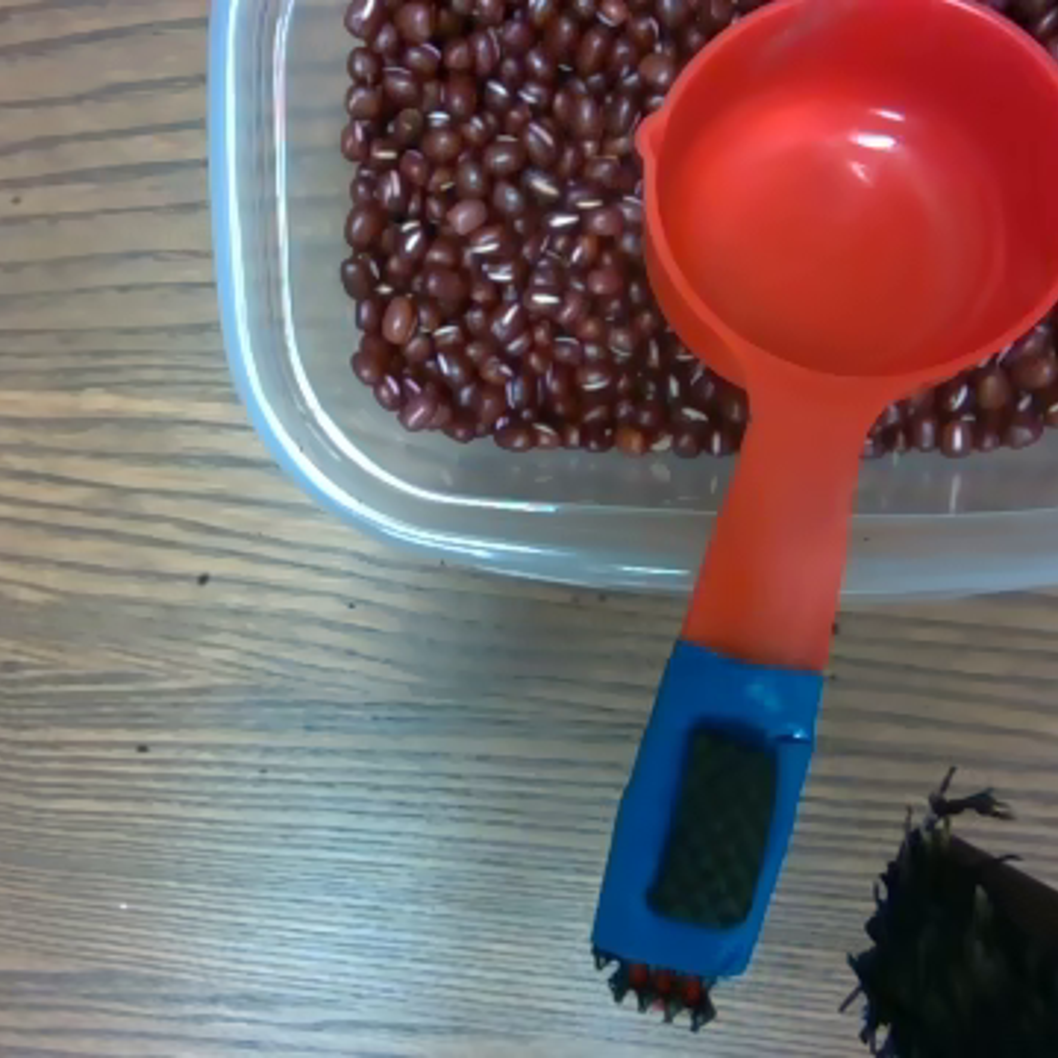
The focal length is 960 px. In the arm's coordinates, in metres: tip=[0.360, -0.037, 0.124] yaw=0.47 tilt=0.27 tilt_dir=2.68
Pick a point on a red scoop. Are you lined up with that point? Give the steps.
Red scoop: at (877, 192)
Where the gripper would land: (524, 559)
Offset right in the image ≈ 0.059 m
Offset up in the image ≈ 0.074 m
Image right, in the arm's axes = (cos(yaw), sin(yaw)) = (cos(0.47), sin(0.47)) = (0.892, 0.453)
Image up, in the arm's axes = (-sin(yaw), cos(yaw)) = (-0.453, 0.892)
Move = offset right × image right + offset up × image up = 0.059 × (0.892, 0.453) + 0.074 × (-0.453, 0.892) = (0.019, 0.093) m
Target = tip + move = (0.360, -0.037) + (0.019, 0.093) = (0.379, 0.056) m
Length of the move = √(0.019² + 0.093²) = 0.095 m
Lined up (within 0.02 m)? 0.095 ≥ 0.02, so no
